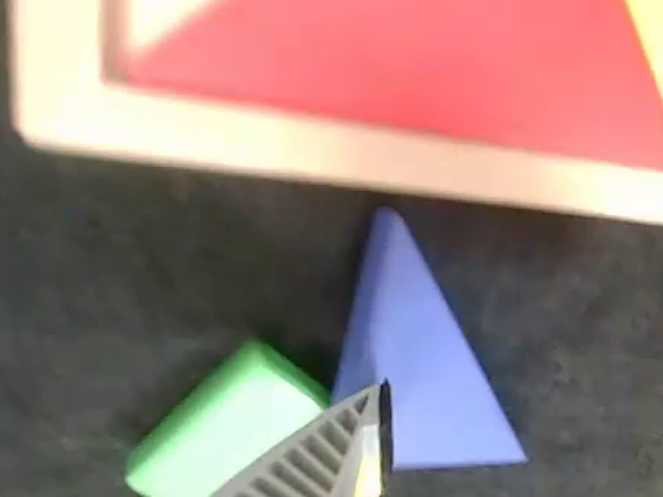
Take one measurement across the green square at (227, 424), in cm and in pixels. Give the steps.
Real span ≈ 3.7 cm
Edge pixels: (144, 496), (296, 367)
Apparent span = √((296 − 144)² + (496 − 367)²) = 199 px
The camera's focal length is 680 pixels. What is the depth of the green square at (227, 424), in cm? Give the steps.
Distance from the camera = focal length × real span ÷ apparent span = 680 × 3.7 ÷ 199 = 12.6 cm
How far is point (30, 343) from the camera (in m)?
0.119
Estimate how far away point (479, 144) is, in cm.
11.6
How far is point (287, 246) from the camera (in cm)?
12.2
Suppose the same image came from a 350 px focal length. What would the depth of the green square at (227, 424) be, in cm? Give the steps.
Distance from the camera = focal length × real span ÷ apparent span = 350 × 3.7 ÷ 199 = 6.5 cm
